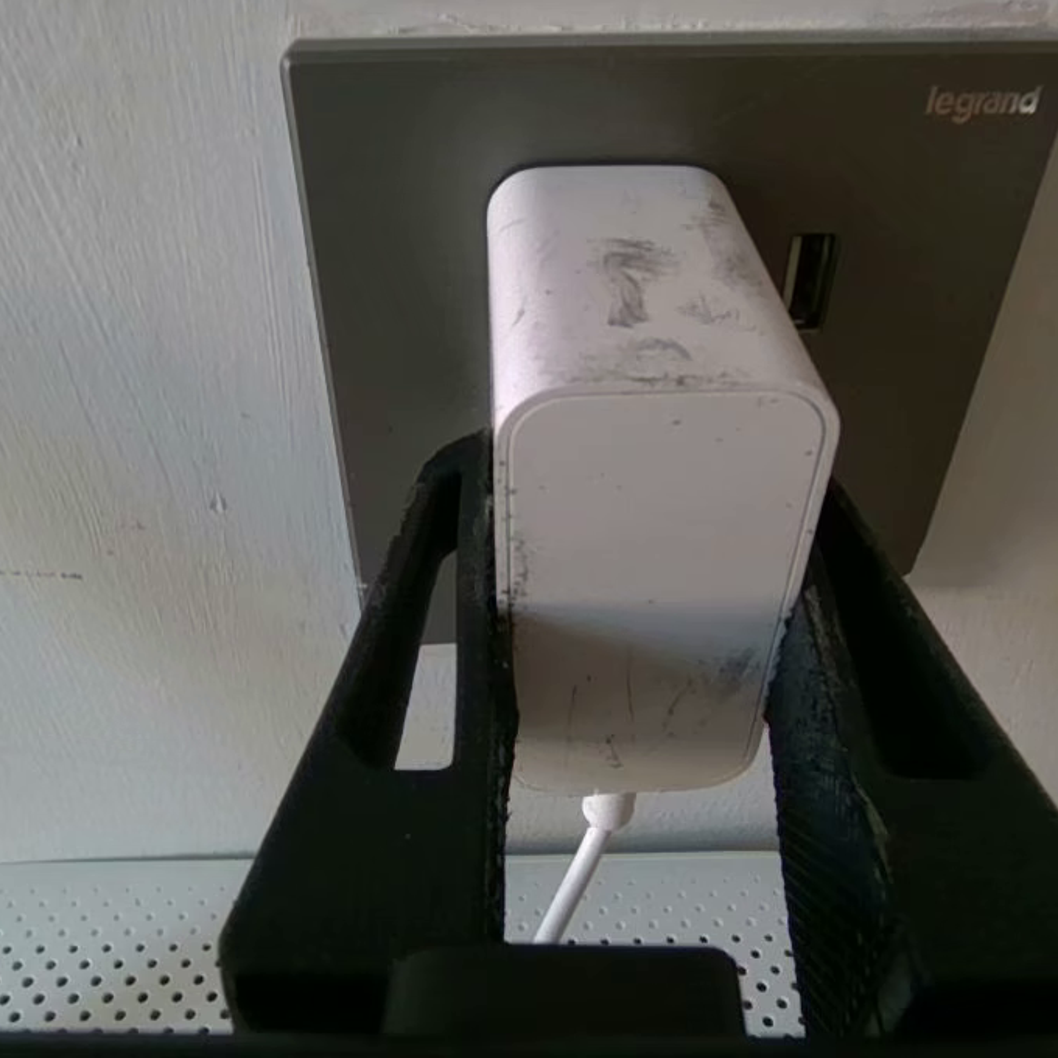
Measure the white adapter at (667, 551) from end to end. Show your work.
Physical size ≈ 6.9 cm
Opposite edges: (658, 167), (674, 790)
Size in pixels = √((674 − 658)² + (790 − 167)²) = 623 px
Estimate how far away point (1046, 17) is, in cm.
11.9
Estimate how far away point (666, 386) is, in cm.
8.6
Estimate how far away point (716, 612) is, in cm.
10.0
